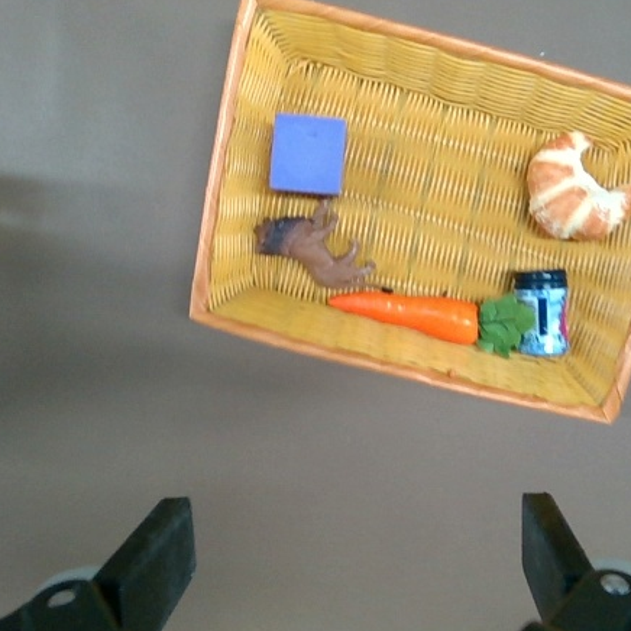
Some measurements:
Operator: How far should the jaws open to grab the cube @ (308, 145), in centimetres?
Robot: around 5.9 cm
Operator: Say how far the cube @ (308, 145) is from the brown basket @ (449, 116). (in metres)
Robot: around 0.144 m
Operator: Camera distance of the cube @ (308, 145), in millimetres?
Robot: around 469 mm
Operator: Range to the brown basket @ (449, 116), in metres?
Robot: around 0.529 m
